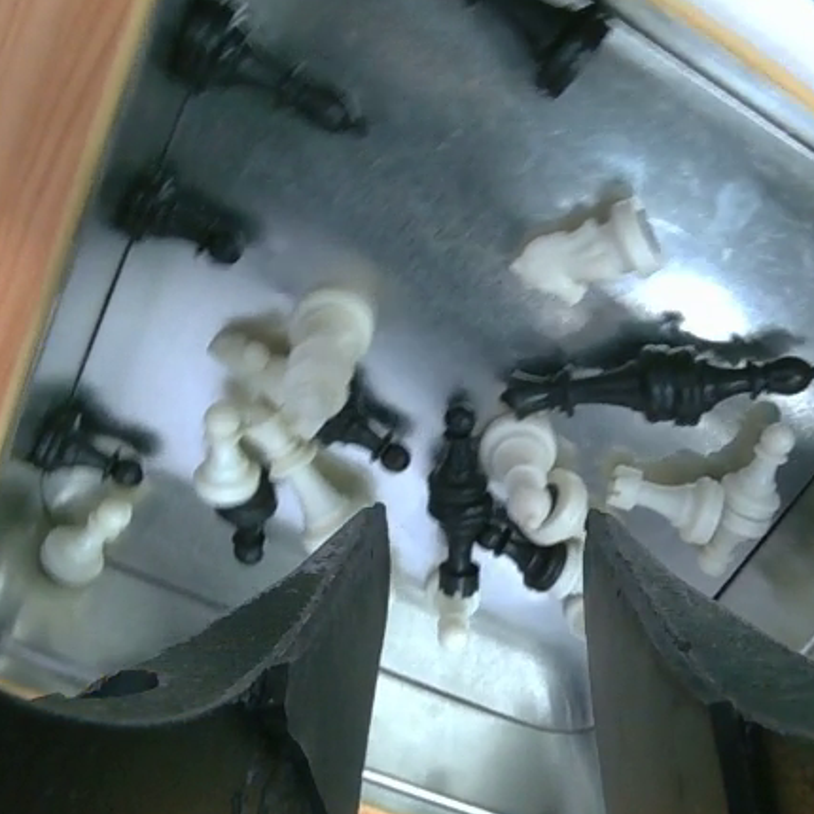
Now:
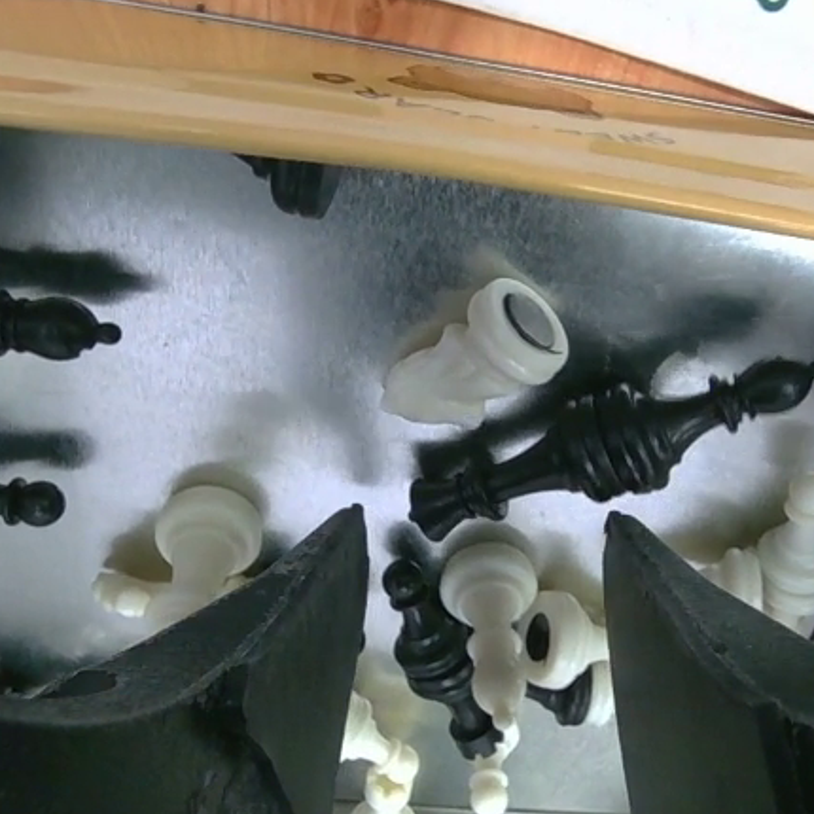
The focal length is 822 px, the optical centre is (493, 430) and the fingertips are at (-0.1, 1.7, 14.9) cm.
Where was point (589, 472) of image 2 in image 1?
[654, 395]
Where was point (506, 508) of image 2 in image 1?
[576, 410]
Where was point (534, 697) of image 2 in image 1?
[516, 557]
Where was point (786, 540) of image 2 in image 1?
[749, 473]
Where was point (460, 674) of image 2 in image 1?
[478, 509]
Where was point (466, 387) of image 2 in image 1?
[587, 266]
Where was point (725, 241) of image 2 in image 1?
[782, 234]
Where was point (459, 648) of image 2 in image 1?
[482, 487]
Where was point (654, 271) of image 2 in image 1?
[728, 237]
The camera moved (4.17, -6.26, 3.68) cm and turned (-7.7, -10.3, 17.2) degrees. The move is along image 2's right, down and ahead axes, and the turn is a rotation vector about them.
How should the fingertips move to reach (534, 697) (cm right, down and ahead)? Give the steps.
Same point in image 1: (516, 557)
Lens distortion: small
Without the rotation = (516, 557) rotated by (7.7, 10.3, -17.2) degrees = (684, 414)
Shift in y = 414 − 697 = -283 px
Pixels from centre = 414 − 430 = -16 px
Depth = (focal length × move down − pixels from centre × move ahead) / shift = (822 × (-6.26) − (-16) × 3.68) / (-283) = (-5145.72 − (-58.88)) / (-283) = -5086.84 / (-283) = 18.0 cm
Right of the camera = (x − centre x) × depth / focal length = (534 − 493) × 18.0 / 822 = 0.9 cm
Down from the camera = (y − centre y) × depth / focal length = (697 − 430) × 18.0 / 822 = 5.8 cm
Offset = (right, down, depth) − fingertips = (0.9, 5.8, 18.0) − (-0.1, 1.7, 14.9) = (1.0, 4.1, 3.1) cm
Between the fingers? no
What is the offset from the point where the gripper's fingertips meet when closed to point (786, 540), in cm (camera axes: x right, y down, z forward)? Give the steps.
Same point in image 1: (749, 473)
Lens distortion: small
Without the rotation = (749, 473) rotated by (7.7, 10.3, -17.2) degrees = (908, 255)
Shift in y = 255 − 540 = -285 px
Pixels from centre = 255 − 430 = -175 px
Depth = (focal length × move down − pixels from centre × move ahead) / shift = (822 × (-6.26) − (-175) × 3.68) / (-285) = (-5145.72 − (-644)) / (-285) = -4501.72 / (-285) = 15.8 cm
Right of the camera = (x − centre x) × depth / focal length = (786 − 493) × 15.8 / 822 = 5.6 cm
Down from the camera = (y − centre y) × depth / focal length = (540 − 430) × 15.8 / 822 = 2.1 cm
Offset = (right, down, depth) − fingertips = (5.6, 2.1, 15.8) − (-0.1, 1.7, 14.9) = (5.7, 0.4, 0.9) cm
Between the fingers? no
